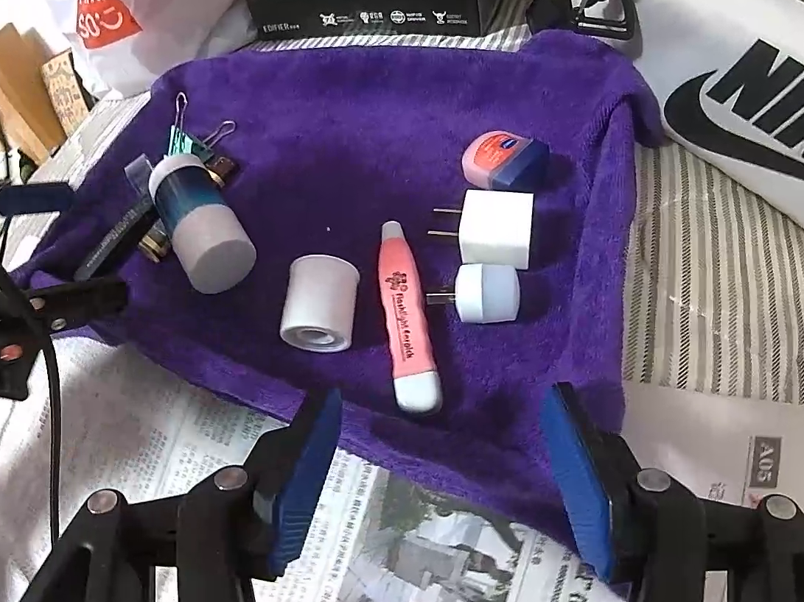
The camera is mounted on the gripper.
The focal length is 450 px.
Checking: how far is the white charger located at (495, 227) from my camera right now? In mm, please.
177 mm
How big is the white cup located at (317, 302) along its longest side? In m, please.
0.041 m
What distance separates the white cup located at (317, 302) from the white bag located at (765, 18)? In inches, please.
8.7 in
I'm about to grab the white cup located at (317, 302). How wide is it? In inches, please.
1.1 in
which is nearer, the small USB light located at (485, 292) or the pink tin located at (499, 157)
The small USB light
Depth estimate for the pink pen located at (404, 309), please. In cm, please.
17.8 cm
